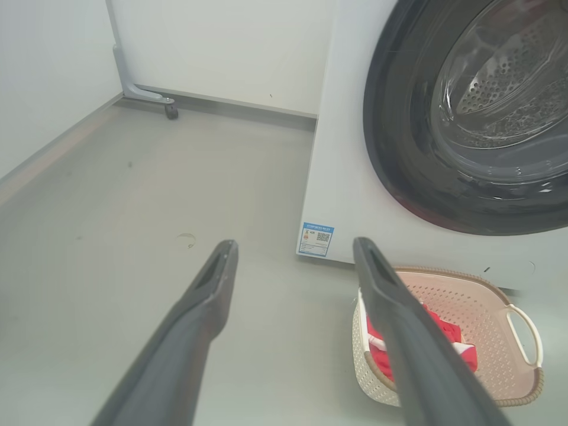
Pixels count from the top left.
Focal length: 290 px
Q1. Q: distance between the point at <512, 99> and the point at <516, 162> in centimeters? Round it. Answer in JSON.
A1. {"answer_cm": 11}

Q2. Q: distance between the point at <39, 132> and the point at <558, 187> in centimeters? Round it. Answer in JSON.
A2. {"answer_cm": 127}

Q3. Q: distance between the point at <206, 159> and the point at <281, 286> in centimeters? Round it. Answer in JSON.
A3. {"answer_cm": 58}

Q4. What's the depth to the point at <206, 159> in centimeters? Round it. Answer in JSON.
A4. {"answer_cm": 105}

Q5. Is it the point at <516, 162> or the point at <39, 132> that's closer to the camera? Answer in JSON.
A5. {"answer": "point at <516, 162>"}

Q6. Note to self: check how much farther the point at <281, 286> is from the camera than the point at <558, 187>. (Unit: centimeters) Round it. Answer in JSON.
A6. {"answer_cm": 25}

